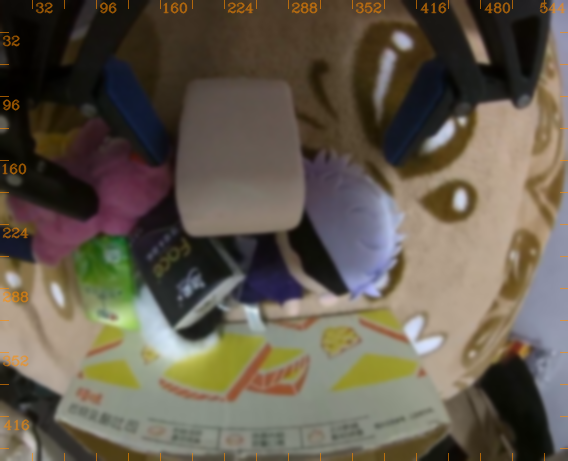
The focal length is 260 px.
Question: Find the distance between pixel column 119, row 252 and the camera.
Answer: 5.4in

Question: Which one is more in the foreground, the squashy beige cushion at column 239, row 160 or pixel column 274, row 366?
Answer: the squashy beige cushion at column 239, row 160

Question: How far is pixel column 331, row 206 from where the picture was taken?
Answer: 4.9in

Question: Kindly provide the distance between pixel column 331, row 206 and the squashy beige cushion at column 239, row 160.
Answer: 2.1in

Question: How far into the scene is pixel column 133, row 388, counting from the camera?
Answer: 4.5in

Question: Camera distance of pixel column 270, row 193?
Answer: 3.8in

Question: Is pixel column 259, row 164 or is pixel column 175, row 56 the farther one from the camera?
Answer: pixel column 175, row 56

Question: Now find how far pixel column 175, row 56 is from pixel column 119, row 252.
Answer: 5.2in

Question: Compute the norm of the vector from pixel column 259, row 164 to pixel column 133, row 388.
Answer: 5.9in

